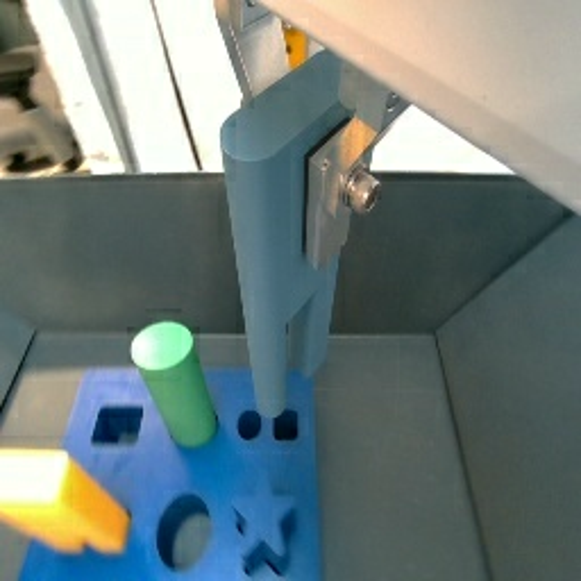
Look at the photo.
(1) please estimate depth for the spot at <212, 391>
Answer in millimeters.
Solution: about 338 millimetres
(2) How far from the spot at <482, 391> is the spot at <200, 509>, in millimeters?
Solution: about 285 millimetres
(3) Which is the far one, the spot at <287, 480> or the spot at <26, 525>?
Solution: the spot at <287, 480>
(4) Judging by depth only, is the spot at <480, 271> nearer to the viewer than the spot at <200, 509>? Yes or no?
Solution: no
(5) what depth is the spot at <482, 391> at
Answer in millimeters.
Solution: about 353 millimetres
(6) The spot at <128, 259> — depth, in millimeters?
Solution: about 385 millimetres
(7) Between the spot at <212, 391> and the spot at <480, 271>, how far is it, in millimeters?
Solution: about 294 millimetres
